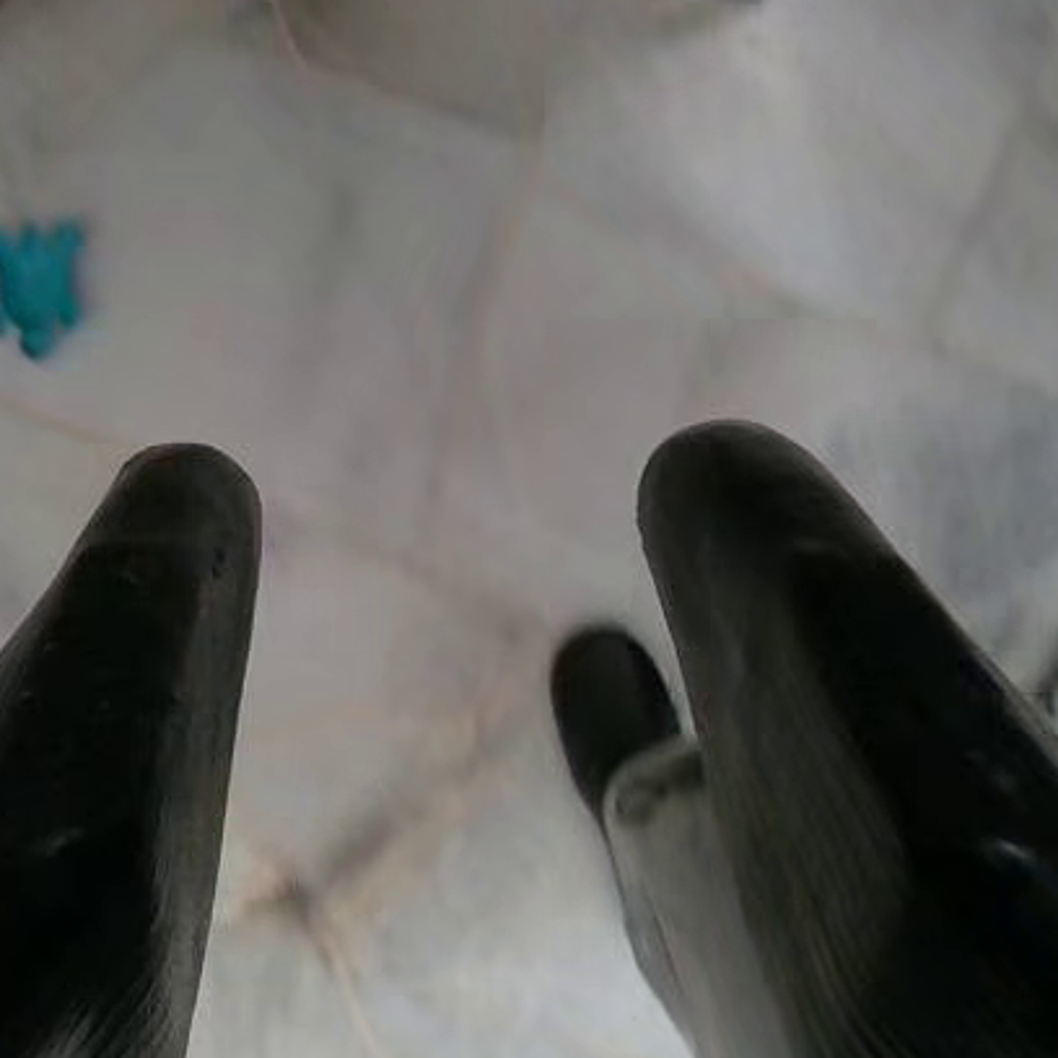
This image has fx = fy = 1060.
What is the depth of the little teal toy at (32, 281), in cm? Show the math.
Physical size ≈ 9.4 cm
Edge pixels: (32, 224), (32, 359)
Apparent size = 359 - 224 = 135 px
Depth = focal length · physical size / apparent size = 1060 · 9.4 / 135 = 73.8 cm
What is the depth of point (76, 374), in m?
0.703
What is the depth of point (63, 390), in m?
0.703
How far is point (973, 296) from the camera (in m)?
0.650
